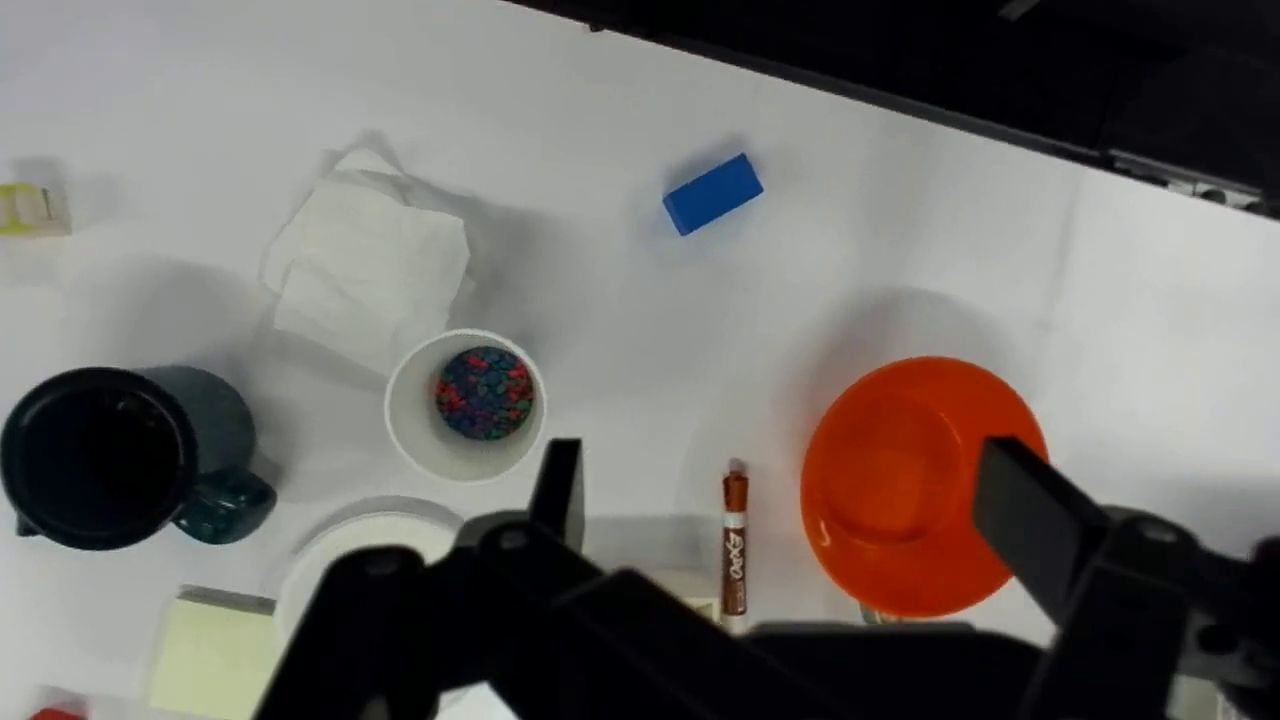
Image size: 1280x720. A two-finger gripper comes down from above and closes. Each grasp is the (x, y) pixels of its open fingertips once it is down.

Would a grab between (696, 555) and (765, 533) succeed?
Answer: Yes

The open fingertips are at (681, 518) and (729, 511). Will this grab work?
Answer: No

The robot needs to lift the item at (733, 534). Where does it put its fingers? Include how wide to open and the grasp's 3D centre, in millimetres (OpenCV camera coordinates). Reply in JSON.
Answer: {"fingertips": [[708, 538], [756, 537]], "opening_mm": 35, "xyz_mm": [64, 127, 538]}

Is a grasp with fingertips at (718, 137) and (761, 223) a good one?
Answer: Yes

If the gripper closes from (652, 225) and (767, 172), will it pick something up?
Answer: Yes

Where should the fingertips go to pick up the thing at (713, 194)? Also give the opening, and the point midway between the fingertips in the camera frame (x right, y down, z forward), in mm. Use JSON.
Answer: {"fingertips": [[692, 165], [727, 229]], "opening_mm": 51, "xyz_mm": [45, -118, 514]}

